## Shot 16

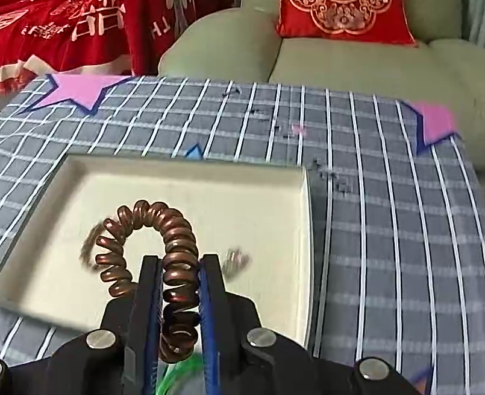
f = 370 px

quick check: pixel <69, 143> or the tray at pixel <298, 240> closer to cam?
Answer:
The tray at pixel <298, 240>
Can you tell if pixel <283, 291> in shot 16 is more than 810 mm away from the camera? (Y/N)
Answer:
N
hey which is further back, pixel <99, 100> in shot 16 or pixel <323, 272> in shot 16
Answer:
Pixel <99, 100> in shot 16
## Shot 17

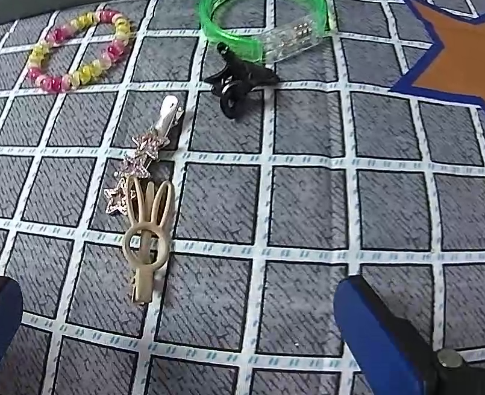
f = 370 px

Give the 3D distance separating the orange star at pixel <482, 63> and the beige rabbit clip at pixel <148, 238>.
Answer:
Around 219 mm
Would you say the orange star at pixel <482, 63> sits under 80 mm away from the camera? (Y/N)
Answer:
N
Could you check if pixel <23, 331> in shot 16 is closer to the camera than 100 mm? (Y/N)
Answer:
N
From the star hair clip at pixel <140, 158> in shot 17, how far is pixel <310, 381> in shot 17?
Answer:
Around 116 mm
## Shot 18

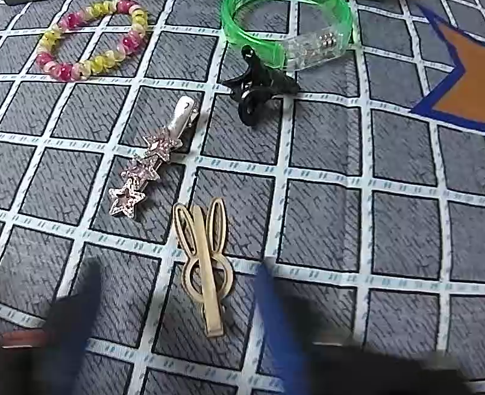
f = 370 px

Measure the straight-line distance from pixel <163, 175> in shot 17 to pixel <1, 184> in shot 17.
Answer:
Around 91 mm
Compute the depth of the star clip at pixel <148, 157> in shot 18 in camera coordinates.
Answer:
Around 153 mm
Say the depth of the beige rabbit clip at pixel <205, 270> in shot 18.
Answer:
Around 139 mm
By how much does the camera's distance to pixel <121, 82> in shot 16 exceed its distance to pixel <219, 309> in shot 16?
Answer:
Around 496 mm
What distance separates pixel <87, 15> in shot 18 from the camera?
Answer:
Around 200 mm
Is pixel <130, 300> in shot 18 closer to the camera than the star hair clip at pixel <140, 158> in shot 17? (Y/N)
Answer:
Y
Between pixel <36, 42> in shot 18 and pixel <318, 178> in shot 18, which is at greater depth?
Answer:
Pixel <36, 42> in shot 18
